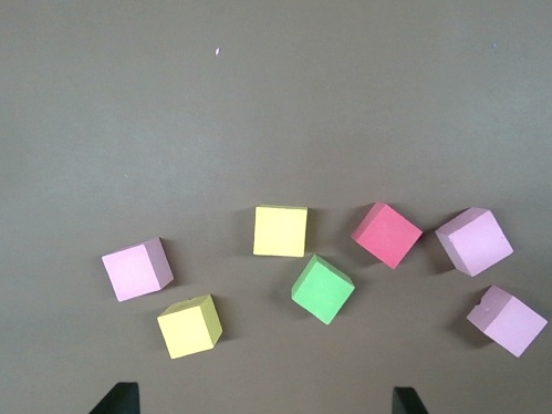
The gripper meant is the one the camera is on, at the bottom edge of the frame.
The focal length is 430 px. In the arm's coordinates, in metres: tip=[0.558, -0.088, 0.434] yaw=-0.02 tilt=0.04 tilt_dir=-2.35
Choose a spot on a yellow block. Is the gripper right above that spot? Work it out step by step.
Yellow block: at (189, 325)
Where the gripper would land: (294, 255)
Error right in the image ≈ -0.136 m
Error up in the image ≈ -0.082 m
Image right, in the arm's axes = (cos(yaw), sin(yaw)) = (cos(-0.02), sin(-0.02)) = (1.000, -0.020)
Image up, in the arm's axes = (-sin(yaw), cos(yaw)) = (0.020, 1.000)
Move = error right × image right + error up × image up = -0.136 × (1.000, -0.020) + (-0.082) × (0.020, 1.000) = (-0.138, -0.079) m
Goal = tip + move = (0.558, -0.088) + (-0.138, -0.079) = (0.420, -0.167) m
Length of the move = √((-0.138)² + (-0.079)²) = 0.159 m
Lined up (within 0.02 m)? 0.159 ≥ 0.02, so no
